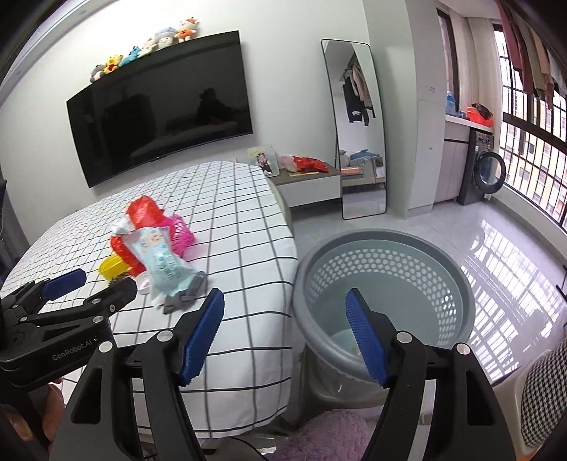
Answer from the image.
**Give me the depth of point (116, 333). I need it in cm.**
19.7 centimeters

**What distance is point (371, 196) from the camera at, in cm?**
166.7 centimeters

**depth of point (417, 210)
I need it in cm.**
160.8 centimeters

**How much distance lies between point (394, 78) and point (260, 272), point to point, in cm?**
172.1 centimeters

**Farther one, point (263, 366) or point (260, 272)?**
point (260, 272)

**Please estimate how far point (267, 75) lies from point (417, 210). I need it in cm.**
159.2 centimeters

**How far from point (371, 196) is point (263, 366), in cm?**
172.7 centimeters

